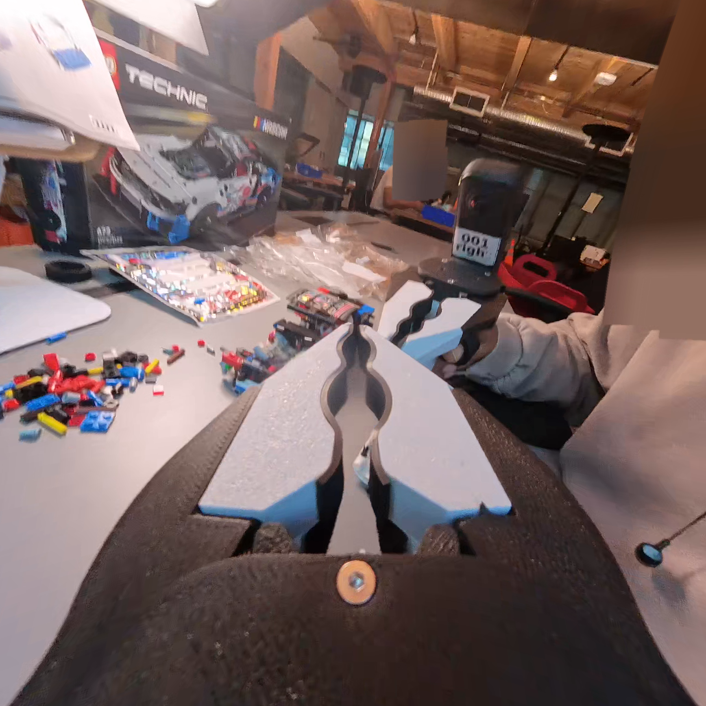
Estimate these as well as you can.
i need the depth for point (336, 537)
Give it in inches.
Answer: Measured from the camera, point (336, 537) is 8.4 in away.
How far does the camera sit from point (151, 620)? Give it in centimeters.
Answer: In camera coordinates, point (151, 620) has a depth of 4.6 cm.
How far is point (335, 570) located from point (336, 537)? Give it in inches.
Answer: Measured in 3D, the distance from point (335, 570) to point (336, 537) is 7.3 in.
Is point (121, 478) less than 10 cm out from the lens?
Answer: no
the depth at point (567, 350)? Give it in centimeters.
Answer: The camera is separated from point (567, 350) by 36.2 cm.
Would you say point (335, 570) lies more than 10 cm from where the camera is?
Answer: no
